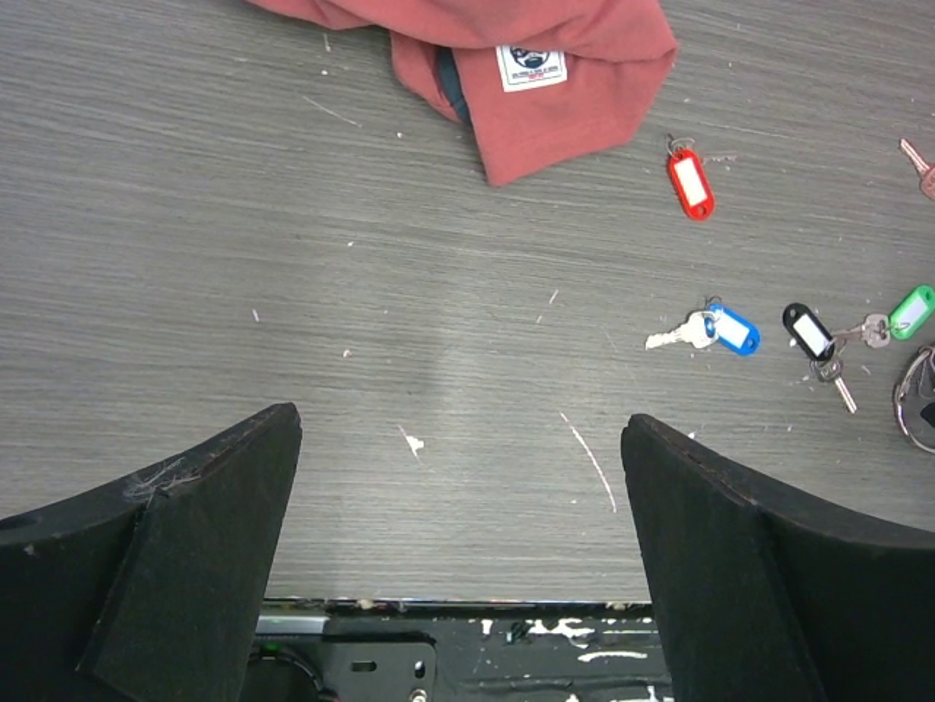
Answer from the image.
(1) Assess: does a 0.09 meters forward motion of the gripper take the fingertips past the blue-tagged key near <738, 335>? Answer yes or no.
Solution: No
(2) What lateral direction in this image must the red-tagged key near <687, 171> travel to become aligned with the gripper?
Solution: Left
(3) Please indicate whether the green-tagged key near <913, 310> is to the left or right of the robot's gripper in the image.
Solution: Right
